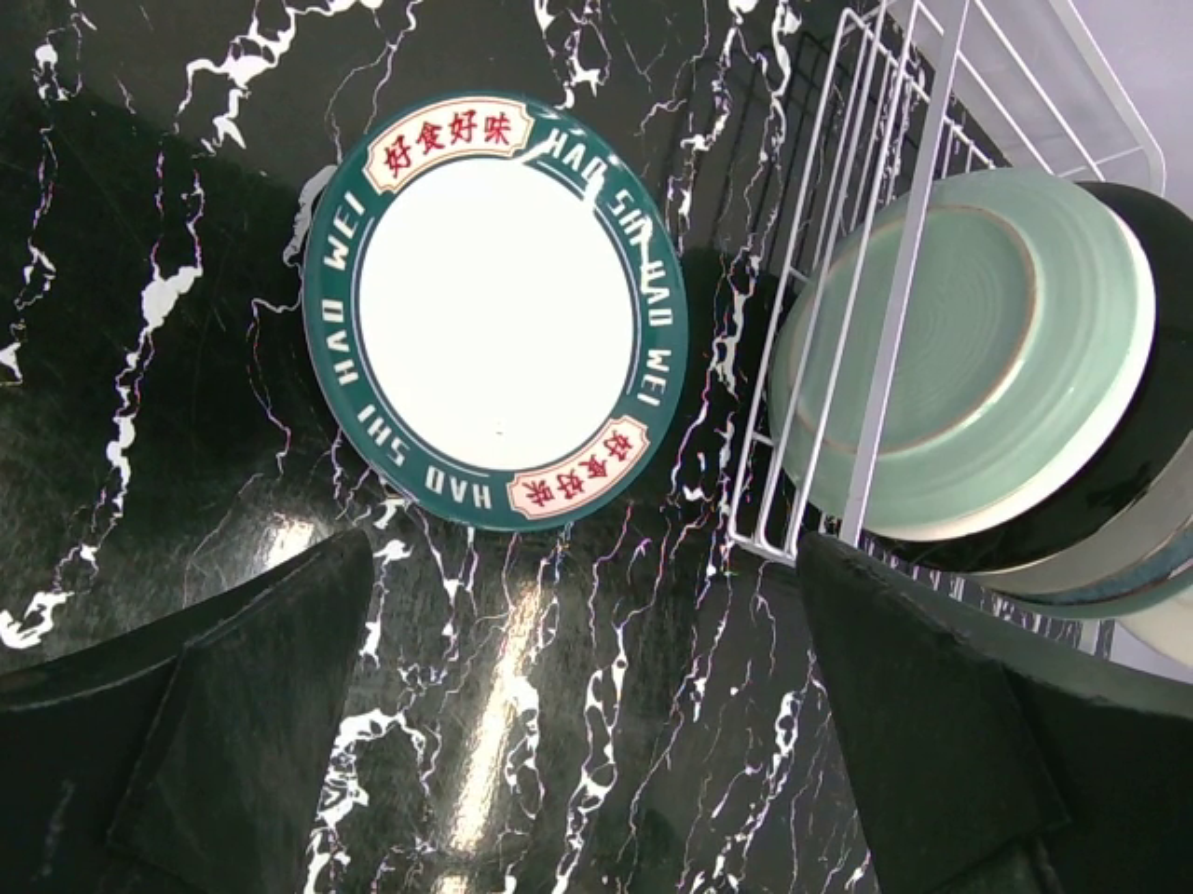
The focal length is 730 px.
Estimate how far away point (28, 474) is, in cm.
24.8
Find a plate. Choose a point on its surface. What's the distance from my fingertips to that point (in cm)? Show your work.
Where the fingertips would meet: at (589, 548), depth ≈ 14.9 cm
Plate: at (494, 308), depth ≈ 34.5 cm
Ahead = object depth - fingertip depth = 34.5 - 14.9 = 19.6 cm
Right of the fingertips ≈ -4.8 cm
Down from the fingertips ≈ -8.8 cm
Total distance = sqrt(ahead^2 + right^2 + down^2) = sqrt(19.6^2 + (-4.8)^2 + (-8.8)^2) = 22.0 cm
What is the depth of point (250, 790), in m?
0.096
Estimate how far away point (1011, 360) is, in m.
0.316
